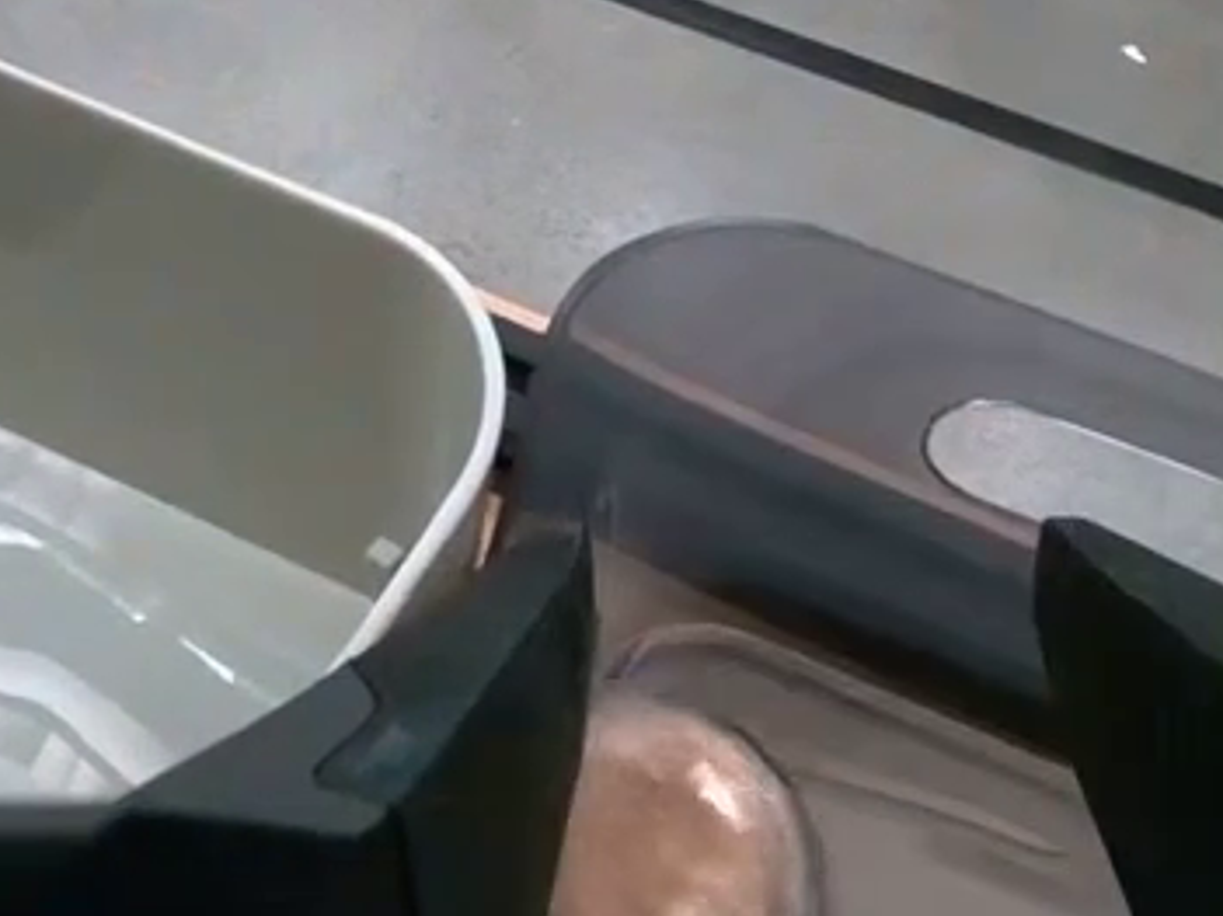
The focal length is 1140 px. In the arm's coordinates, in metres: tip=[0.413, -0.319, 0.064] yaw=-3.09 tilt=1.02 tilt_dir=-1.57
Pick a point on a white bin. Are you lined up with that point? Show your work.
White bin: at (54, 398)
Spot straight below the gripper: (823, 580)
Offset right in the picture ≈ -0.105 m
Offset up in the picture ≈ 0.048 m
Picture right, in the arm's axes = (cos(yaw), sin(yaw)) = (cos(-3.09), sin(-3.09)) = (-0.999, -0.052)
Picture up, in the arm's axes = (-sin(yaw), cos(yaw)) = (0.052, -0.999)
Move = offset right * picture right + offset up * picture up = -0.105 * (-0.999, -0.052) + 0.048 * (0.052, -0.999) = (0.107, -0.042) m
Goal = tip + move = (0.413, -0.319) + (0.107, -0.042) = (0.520, -0.361) m
Length of the move = sqrt(0.107^2 + (-0.042)^2) = 0.115 m
Lined up (within 0.02 m)? 0.115 >= 0.02, so no
